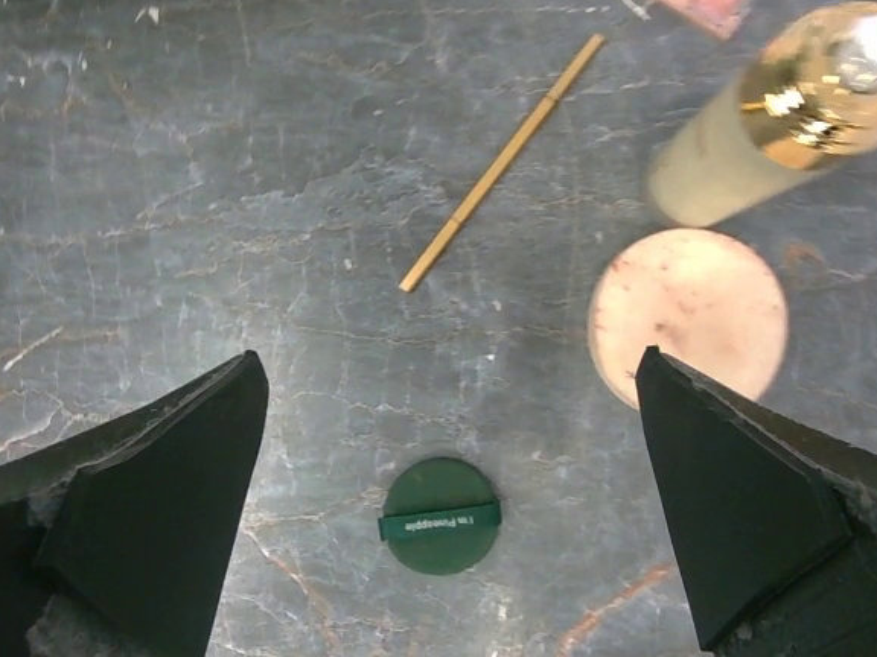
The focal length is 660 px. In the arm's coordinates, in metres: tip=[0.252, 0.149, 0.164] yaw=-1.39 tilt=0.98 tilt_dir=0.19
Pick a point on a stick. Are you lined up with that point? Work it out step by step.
Stick: pixel (576, 67)
Where the gripper would land if lowered vertically: (462, 363)
Offset right in the image: about 0.054 m
Offset up in the image: about 0.139 m
Image right, in the arm's axes = (cos(yaw), sin(yaw)) = (cos(-1.39), sin(-1.39)) = (0.180, -0.984)
Image up, in the arm's axes = (-sin(yaw), cos(yaw)) = (0.984, 0.180)
Move = offset right * image right + offset up * image up = 0.054 * (0.180, -0.984) + 0.139 * (0.984, 0.180) = (0.146, -0.028) m
Goal = tip + move = (0.252, 0.149) + (0.146, -0.028) = (0.398, 0.121) m
Distance to move = sqrt(0.146^2 + (-0.028)^2) = 0.149 m
Lined up (within 0.02 m)? 0.149 >= 0.02, so no
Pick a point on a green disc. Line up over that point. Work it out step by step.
Green disc: pixel (440, 520)
Where the gripper would land if lowered vertically: (462, 363)
Offset right in the image: about -0.010 m
Offset up in the image: about -0.069 m
Image right, in the arm's axes = (cos(yaw), sin(yaw)) = (cos(-1.39), sin(-1.39)) = (0.180, -0.984)
Image up, in the arm's axes = (-sin(yaw), cos(yaw)) = (0.984, 0.180)
Move = offset right * image right + offset up * image up = -0.010 * (0.180, -0.984) + (-0.069) * (0.984, 0.180) = (-0.070, -0.003) m
Goal = tip + move = (0.252, 0.149) + (-0.070, -0.003) = (0.182, 0.146) m
Distance to move = sqrt((-0.070)^2 + (-0.003)^2) = 0.070 m
Lined up already (within 0.02 m)? 0.070 >= 0.02, so no
